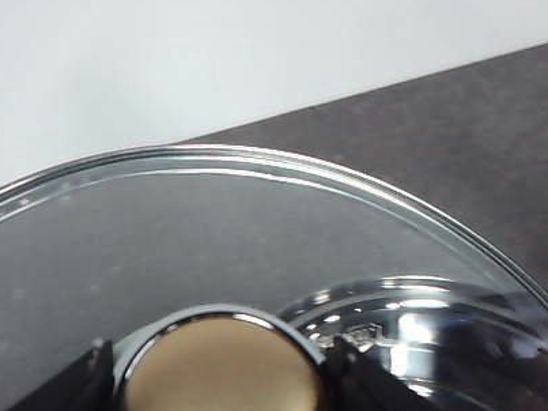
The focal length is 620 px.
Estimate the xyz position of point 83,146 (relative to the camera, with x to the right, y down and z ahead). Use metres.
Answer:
(-0.242, -0.076, 0.775)

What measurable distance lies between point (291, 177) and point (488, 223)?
51.0cm

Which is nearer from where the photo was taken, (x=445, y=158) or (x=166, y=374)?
(x=166, y=374)

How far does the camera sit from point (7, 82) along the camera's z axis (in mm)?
696

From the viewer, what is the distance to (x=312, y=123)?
857 mm

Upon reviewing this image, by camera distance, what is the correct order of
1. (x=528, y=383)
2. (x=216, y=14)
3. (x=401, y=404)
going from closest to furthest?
(x=401, y=404), (x=528, y=383), (x=216, y=14)

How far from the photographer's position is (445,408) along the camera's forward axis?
0.178 meters

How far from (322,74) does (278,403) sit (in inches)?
30.37

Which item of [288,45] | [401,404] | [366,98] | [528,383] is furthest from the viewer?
[366,98]

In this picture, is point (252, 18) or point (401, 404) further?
point (252, 18)

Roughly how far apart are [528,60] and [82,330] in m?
0.895

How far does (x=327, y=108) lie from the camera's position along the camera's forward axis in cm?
88.7

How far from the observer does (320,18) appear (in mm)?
799

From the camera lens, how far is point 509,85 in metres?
0.891

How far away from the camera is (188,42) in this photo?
753 mm

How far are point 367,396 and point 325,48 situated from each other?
76.2 centimetres

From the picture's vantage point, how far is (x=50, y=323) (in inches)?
7.55

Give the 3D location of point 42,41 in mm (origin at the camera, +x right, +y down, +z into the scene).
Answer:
(-260, -185, 688)

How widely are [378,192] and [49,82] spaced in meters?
0.610

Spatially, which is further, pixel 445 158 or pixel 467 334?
pixel 445 158

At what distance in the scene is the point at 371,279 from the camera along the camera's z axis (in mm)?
196

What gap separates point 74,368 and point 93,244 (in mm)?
91

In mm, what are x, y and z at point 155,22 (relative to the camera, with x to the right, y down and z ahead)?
(-138, -214, 724)
